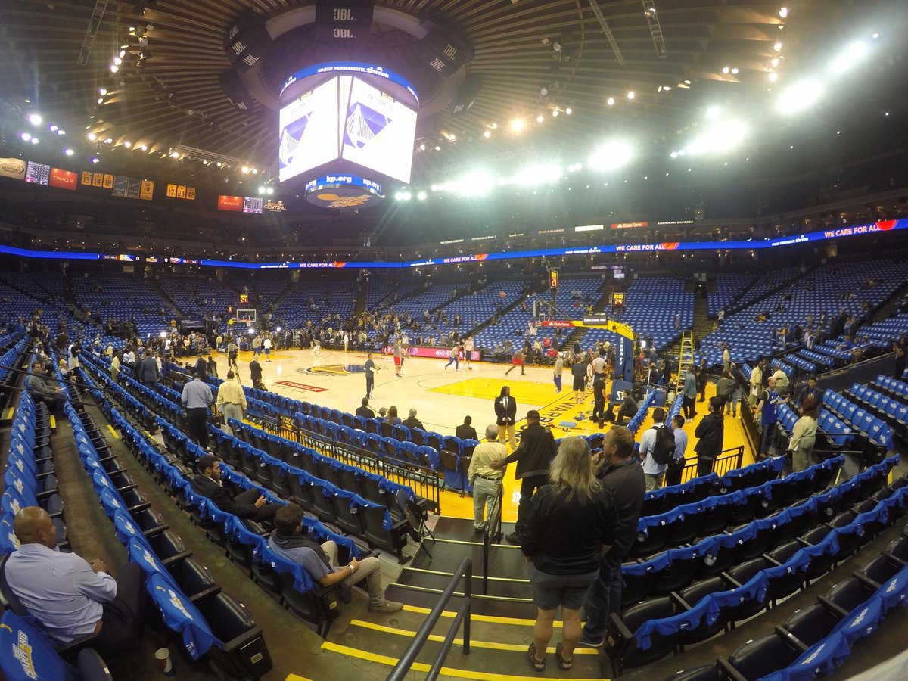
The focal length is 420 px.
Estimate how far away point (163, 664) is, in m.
2.61
